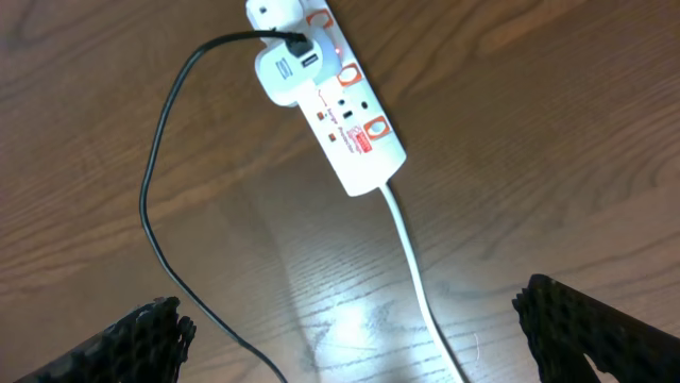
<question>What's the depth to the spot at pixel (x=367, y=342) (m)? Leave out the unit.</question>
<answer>0.372</answer>
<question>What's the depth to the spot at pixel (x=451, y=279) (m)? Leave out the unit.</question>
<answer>0.354</answer>
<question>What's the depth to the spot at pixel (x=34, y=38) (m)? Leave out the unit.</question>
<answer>0.362</answer>
